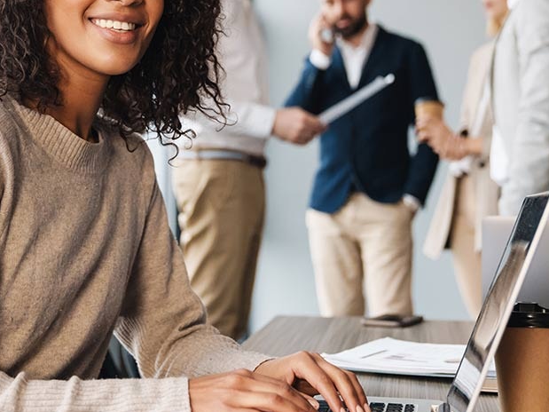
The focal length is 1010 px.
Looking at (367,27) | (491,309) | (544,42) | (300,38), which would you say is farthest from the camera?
(300,38)

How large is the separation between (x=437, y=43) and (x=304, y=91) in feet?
6.03

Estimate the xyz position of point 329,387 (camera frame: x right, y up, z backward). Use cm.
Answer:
(6, -19, -105)

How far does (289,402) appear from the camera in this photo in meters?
0.94

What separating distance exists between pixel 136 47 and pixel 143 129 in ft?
0.67

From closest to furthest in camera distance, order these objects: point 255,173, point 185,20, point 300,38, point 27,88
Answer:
point 27,88
point 185,20
point 255,173
point 300,38

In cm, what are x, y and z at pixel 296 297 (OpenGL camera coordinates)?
(12, -50, -561)

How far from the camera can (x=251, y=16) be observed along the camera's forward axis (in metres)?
3.30

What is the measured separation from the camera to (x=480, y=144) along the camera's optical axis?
10.2 ft

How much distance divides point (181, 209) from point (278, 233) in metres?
2.36

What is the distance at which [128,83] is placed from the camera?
1.55m

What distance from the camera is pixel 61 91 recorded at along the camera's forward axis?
1327 mm

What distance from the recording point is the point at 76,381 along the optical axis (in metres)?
0.99

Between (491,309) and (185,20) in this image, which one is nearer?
(491,309)

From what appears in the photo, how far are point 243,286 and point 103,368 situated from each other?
1.74 metres

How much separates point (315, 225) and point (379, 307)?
387 mm

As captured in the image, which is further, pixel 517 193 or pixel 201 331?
pixel 517 193

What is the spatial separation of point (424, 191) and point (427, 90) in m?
0.44

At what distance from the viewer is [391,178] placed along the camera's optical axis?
12.4 feet

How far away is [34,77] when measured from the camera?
126 centimetres

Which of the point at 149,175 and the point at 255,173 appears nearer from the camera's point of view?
the point at 149,175

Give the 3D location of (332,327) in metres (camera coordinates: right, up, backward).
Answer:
(0.10, -0.22, -1.83)

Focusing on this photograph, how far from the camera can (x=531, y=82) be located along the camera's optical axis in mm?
2562
